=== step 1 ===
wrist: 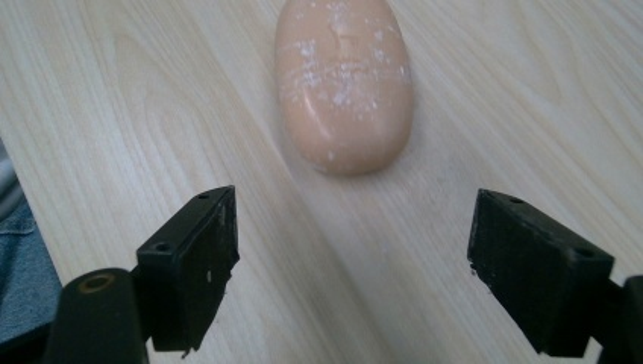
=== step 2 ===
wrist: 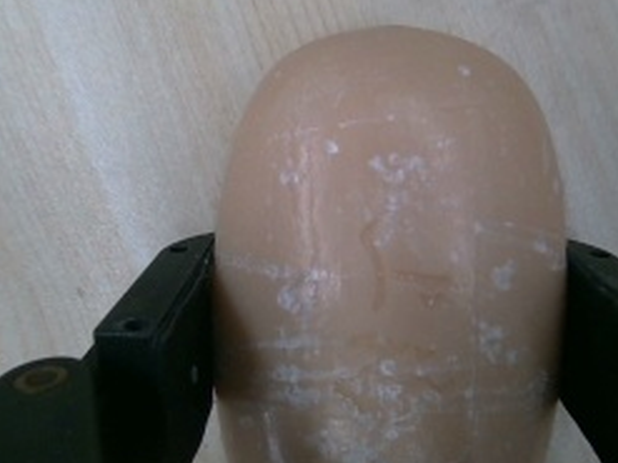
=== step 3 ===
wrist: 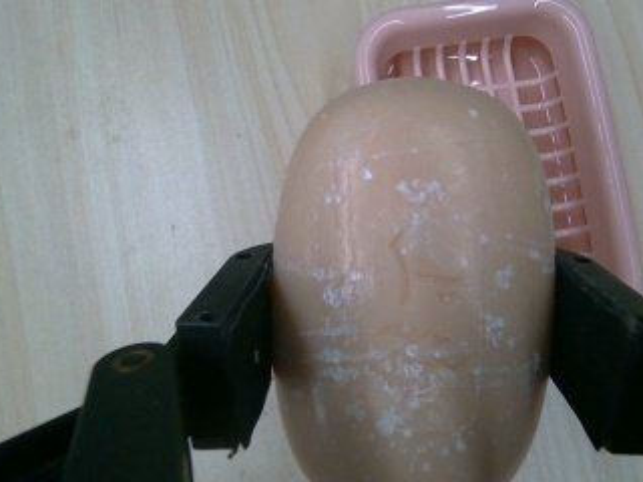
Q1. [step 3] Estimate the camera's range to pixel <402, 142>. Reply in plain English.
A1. Estimated at 70 mm.

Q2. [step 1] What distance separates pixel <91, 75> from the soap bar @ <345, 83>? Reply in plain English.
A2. I'd say 130 mm.

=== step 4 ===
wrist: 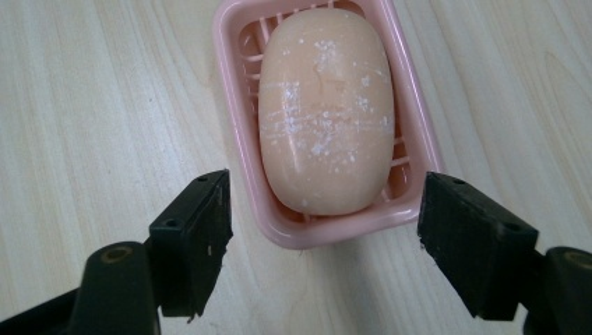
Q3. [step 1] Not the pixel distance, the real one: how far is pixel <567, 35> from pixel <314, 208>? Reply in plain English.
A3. The distance is about 154 mm.

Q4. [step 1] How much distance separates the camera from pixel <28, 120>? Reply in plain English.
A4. Looks like 160 mm.

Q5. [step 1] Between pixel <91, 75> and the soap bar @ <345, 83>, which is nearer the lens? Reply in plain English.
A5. the soap bar @ <345, 83>

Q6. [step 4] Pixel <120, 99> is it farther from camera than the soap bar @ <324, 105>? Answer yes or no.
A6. Yes

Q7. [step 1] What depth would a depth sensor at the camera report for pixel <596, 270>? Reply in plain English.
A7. 61 mm or so.

